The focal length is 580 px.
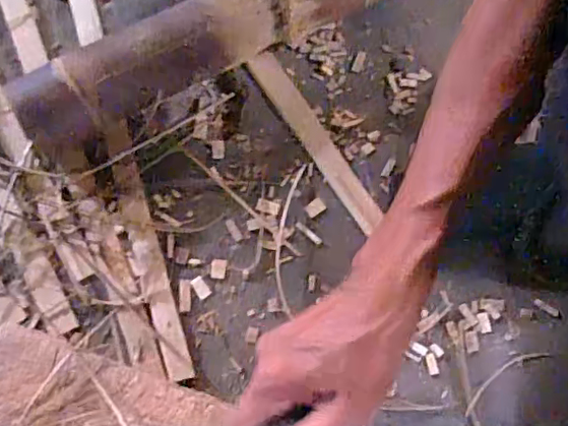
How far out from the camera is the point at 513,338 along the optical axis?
0.512 m

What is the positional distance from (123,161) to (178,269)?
111mm

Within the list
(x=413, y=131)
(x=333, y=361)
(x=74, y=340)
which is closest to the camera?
(x=333, y=361)

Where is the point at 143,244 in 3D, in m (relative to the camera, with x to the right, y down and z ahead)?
(-0.125, 0.028, 0.504)

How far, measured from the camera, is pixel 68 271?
1.623 ft

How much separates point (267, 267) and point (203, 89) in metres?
0.172

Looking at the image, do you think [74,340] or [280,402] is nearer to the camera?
[280,402]

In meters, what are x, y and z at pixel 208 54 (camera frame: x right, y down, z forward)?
(-0.067, -0.139, 0.511)

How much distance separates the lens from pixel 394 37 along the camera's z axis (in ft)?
1.878

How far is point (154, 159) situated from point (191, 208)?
56 mm

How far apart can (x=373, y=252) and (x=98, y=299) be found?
0.263 metres

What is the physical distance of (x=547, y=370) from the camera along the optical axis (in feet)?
1.671

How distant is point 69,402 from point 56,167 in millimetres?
206

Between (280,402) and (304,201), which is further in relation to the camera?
(304,201)

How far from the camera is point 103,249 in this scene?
502 mm

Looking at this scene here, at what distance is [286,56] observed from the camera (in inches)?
22.00

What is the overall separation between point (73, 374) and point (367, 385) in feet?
0.784

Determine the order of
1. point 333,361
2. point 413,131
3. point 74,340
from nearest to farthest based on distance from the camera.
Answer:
point 333,361 < point 74,340 < point 413,131

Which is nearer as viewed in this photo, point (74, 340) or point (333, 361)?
point (333, 361)

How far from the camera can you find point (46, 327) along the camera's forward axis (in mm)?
481

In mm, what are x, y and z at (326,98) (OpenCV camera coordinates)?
(39, -108, 553)

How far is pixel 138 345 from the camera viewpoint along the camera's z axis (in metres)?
0.484

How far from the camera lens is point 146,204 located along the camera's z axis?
51.2 centimetres
